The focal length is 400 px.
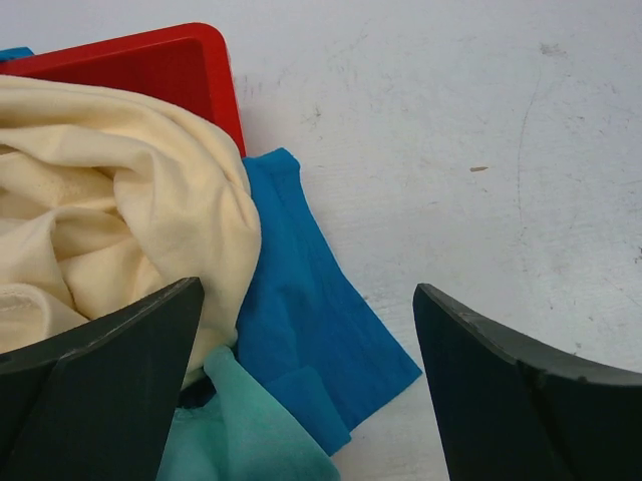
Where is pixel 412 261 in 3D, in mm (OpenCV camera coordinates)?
(60, 10, 254)

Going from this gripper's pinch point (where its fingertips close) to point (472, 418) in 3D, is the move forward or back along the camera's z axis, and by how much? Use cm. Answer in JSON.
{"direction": "back", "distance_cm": 5.9}

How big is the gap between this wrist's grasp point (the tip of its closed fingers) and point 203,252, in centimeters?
4.3

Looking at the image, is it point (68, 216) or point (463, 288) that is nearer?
point (68, 216)

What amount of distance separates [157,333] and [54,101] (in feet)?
0.404

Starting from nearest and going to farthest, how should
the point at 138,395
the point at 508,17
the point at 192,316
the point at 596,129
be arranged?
the point at 138,395 < the point at 192,316 < the point at 596,129 < the point at 508,17

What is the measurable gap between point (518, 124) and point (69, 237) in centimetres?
29.2

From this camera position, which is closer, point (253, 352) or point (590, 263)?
point (253, 352)

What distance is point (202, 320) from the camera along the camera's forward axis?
6.28 inches

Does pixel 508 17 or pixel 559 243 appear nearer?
pixel 559 243

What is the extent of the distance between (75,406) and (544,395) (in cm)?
8.4

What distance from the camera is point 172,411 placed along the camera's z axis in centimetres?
12.3

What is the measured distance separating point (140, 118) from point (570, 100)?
298 millimetres

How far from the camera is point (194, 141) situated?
0.166m

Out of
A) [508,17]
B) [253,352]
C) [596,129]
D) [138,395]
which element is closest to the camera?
[138,395]

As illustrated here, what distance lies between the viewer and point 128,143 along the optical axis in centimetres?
15.9

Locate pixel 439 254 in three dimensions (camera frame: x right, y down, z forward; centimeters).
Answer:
(7.8, 0.6, 25.5)

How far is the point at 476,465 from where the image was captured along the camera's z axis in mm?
88

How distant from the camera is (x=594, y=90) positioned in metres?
0.295

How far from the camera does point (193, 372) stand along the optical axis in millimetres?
165

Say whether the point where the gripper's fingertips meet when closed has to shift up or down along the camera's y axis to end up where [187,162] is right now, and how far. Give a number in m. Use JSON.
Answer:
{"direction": "up", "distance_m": 0.051}

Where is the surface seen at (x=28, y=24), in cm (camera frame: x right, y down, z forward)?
(-26.1, -19.8, 35.1)

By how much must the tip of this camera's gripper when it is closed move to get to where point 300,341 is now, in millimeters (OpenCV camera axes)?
(-4, 31, 49)

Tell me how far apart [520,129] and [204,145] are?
0.759 feet

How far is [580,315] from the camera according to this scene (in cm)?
23.6

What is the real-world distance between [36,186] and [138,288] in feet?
0.210

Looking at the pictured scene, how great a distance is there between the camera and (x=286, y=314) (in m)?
0.178
